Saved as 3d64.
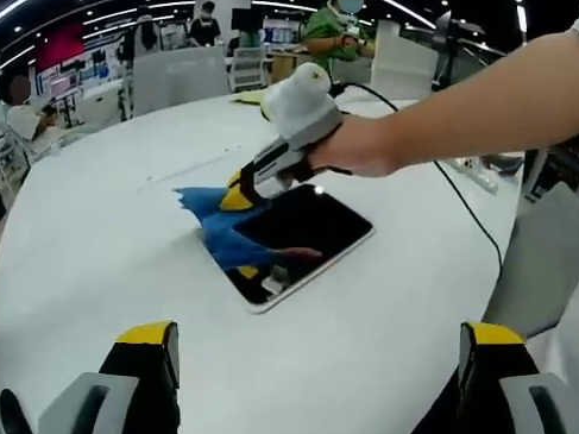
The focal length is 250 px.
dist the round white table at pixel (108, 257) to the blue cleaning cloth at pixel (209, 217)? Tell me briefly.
Straight line: 189 mm.

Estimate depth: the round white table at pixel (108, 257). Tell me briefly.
Estimated at 316 mm.

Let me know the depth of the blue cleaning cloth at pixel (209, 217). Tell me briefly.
Somewhere near 320 mm.

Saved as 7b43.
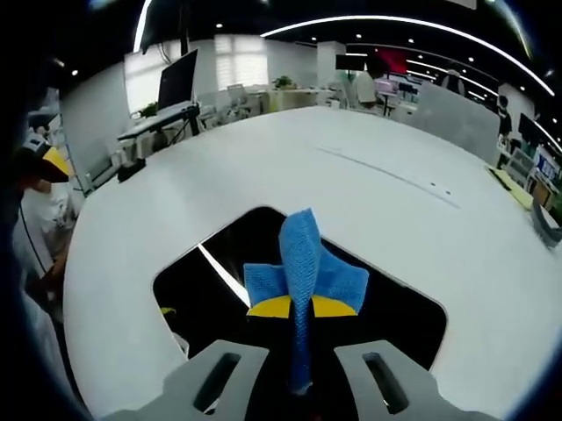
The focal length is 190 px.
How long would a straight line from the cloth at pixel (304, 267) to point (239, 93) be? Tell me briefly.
It's about 4196 mm.

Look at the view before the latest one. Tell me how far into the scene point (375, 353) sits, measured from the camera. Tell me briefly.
Roughly 233 mm.

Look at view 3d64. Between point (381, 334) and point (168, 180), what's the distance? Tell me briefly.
Estimated: 474 mm.

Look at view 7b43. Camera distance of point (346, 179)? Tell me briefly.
It's roughly 268 mm from the lens.

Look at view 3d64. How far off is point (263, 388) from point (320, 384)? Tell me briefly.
Approximately 56 mm.

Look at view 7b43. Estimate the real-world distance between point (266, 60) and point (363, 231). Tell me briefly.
About 5727 mm.

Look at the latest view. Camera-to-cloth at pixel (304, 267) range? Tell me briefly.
About 116 mm.

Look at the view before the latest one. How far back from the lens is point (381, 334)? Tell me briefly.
Roughly 251 mm from the viewpoint.

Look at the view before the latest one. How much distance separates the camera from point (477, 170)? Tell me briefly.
About 543 mm from the camera.

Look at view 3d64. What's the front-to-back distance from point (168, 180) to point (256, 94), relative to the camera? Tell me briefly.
Close to 557 mm.

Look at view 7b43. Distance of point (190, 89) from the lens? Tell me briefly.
469 mm, roughly.

